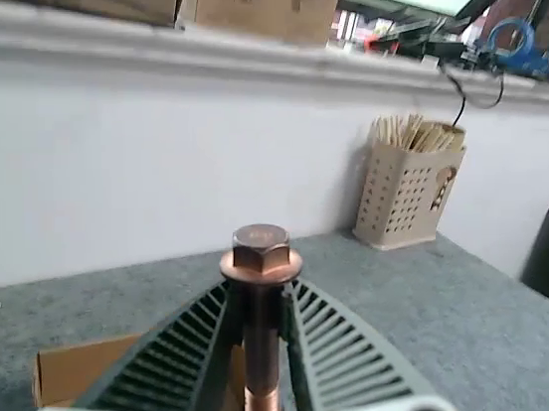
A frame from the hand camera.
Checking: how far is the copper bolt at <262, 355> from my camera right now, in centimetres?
Depth: 12.4 centimetres.

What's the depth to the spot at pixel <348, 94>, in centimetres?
Maybe 60.8 centimetres.

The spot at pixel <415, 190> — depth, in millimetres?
Looks like 661 millimetres.

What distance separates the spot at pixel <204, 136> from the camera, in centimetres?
Its depth is about 51.8 centimetres.

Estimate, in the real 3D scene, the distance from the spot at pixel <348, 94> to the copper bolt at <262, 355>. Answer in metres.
About 0.530 metres, straight-line.

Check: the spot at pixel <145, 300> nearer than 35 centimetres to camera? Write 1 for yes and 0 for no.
0

